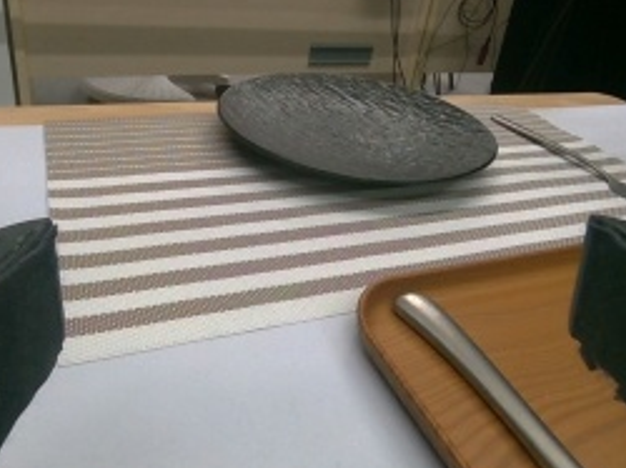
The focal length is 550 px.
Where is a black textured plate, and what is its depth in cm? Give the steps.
Pixel: (359, 128)
Edges: (218, 106), (494, 152)
Span in pixels = sqrt((494 - 218)**2 + (152 - 106)**2) = 280 px
True span ~ 19.8 cm
Distance from the camera = focal length * true span / span in pixels = 550 * 19.8 / 280 = 38.9 cm
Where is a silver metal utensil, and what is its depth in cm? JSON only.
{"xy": [419, 311], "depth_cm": 24.1}
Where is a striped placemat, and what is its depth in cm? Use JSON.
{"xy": [219, 246], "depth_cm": 28.3}
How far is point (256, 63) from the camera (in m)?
1.559
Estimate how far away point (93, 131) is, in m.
0.395
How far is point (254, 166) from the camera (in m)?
0.369
